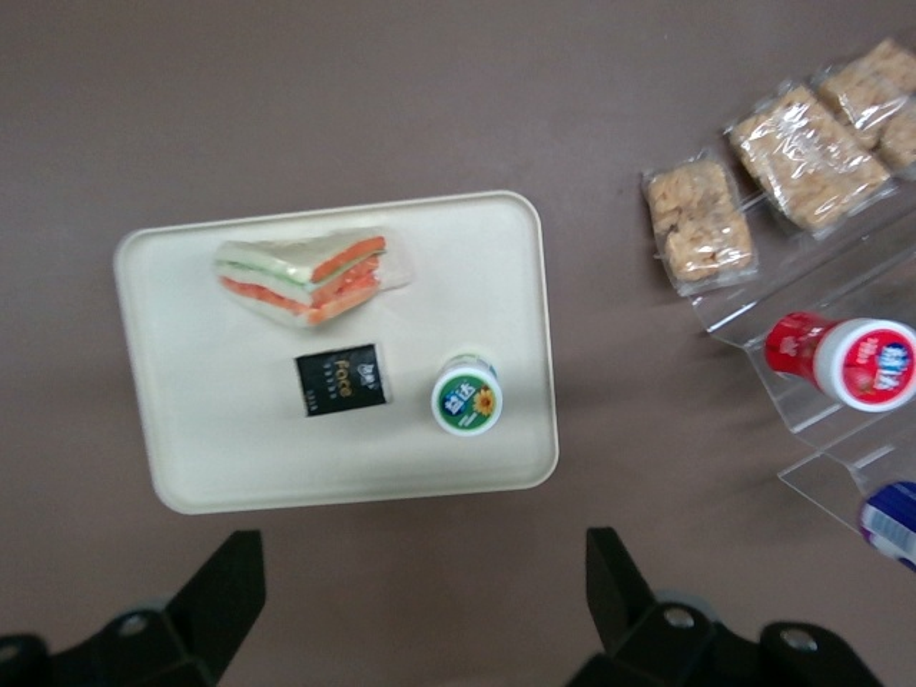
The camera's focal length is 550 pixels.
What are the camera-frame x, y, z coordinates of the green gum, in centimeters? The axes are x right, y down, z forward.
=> (0.0, 3.9, 42.1)
